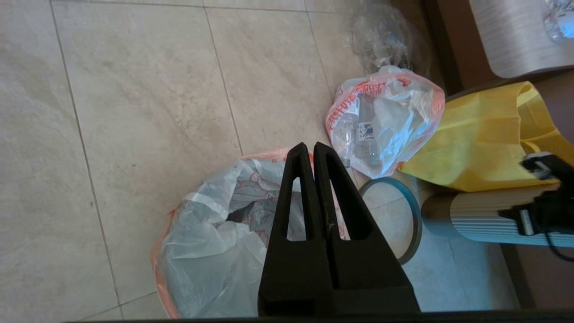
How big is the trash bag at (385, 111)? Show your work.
Physical span ≈ 27.3 cm
Opposite edges: (355, 169), (407, 70)
Apparent span = √((407 − 355)² + (169 − 70)²) = 112 px
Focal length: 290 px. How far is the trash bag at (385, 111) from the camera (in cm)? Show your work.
Depth = focal length × physical span / apparent span = 290 × 27.3 / 112 = 70.7 cm
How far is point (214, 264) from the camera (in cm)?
36.9
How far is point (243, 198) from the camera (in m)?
0.437
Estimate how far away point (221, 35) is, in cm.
73.0
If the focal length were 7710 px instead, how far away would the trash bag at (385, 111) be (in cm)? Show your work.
Depth = focal length × physical span / apparent span = 7710 × 27.3 / 112 = 1879.3 cm
